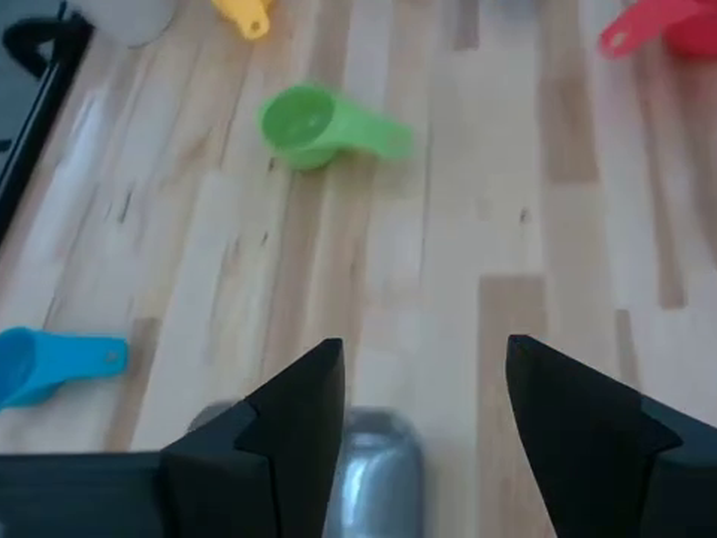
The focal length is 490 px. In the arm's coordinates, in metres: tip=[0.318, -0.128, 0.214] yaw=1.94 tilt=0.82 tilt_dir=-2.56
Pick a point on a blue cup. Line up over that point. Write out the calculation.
Blue cup: at (32, 359)
Spot straight below the gripper: (478, 452)
Offset right in the image ≈ -0.374 m
Offset up in the image ≈ 0.084 m
Image right, in the arm's axes = (cos(yaw), sin(yaw)) = (cos(1.94), sin(1.94)) = (-0.361, 0.933)
Image up, in the arm's axes = (-sin(yaw), cos(yaw)) = (-0.933, -0.361)
Move = offset right · image right + offset up · image up = -0.374 · (-0.361, 0.933) + 0.084 · (-0.933, -0.361) = (0.057, -0.379) m
New position = tip + move = (0.318, -0.128) + (0.057, -0.379) = (0.375, -0.507) m
Length of the move = √(0.057² + (-0.379)²) = 0.383 m
Lined up already (within 0.02 m)? 0.383 ≥ 0.02, so no
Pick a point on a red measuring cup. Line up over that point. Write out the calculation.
Red measuring cup: at (711, 29)
Spot straight below the gripper: (478, 452)
Offset right in the image ≈ 0.199 m
Offset up in the image ≈ 0.285 m
Image right, in the arm's axes = (cos(yaw), sin(yaw)) = (cos(1.94), sin(1.94)) = (-0.361, 0.933)
Image up, in the arm's axes = (-sin(yaw), cos(yaw)) = (-0.933, -0.361)
Move = offset right · image right + offset up · image up = 0.199 · (-0.361, 0.933) + 0.285 · (-0.933, -0.361) = (-0.338, 0.083) m
New position = tip + move = (0.318, -0.128) + (-0.338, 0.083) = (-0.020, -0.045) m
Length of the move = √((-0.338)² + 0.083²) = 0.348 m
Lined up already (within 0.02 m)? 0.348 ≥ 0.02, so no
